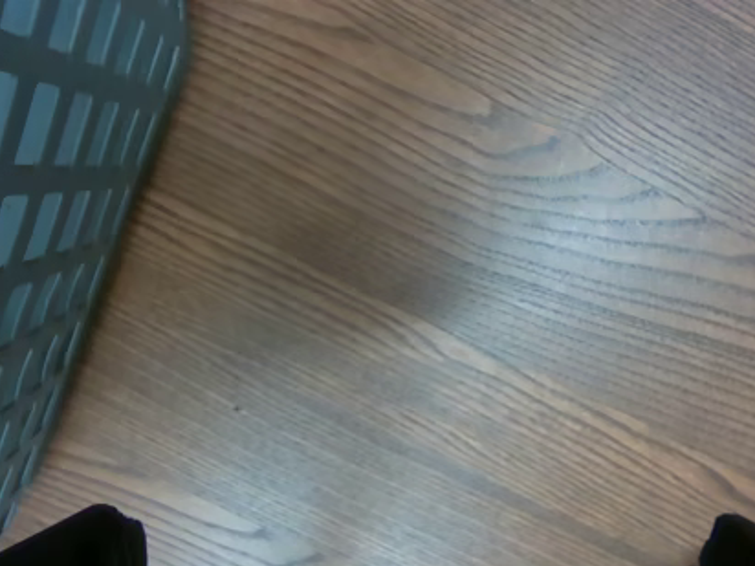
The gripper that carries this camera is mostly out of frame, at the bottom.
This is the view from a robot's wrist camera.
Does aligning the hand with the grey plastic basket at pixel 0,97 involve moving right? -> nope
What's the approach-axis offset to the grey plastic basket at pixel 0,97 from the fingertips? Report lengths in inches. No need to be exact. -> Roughly 4 inches.
